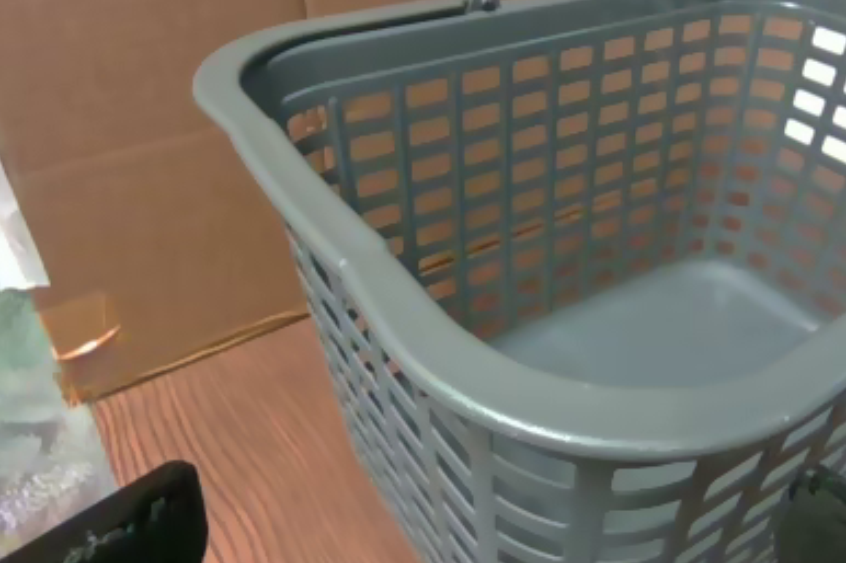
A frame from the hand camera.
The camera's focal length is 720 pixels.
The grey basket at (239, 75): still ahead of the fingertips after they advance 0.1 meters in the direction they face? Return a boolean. True
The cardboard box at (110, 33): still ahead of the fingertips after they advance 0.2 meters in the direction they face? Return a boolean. True
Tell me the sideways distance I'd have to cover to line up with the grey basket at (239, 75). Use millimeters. Left: 105 millimeters
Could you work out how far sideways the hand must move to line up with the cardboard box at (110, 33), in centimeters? Left: 21.6 centimeters
